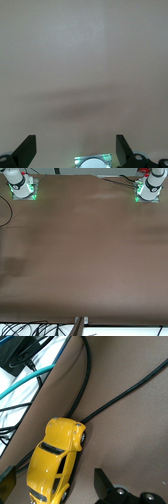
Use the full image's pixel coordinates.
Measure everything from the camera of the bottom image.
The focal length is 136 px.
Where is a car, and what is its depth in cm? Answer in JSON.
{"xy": [54, 462], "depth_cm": 13.6}
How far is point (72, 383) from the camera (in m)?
0.195
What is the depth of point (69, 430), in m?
0.150
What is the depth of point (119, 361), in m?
0.170
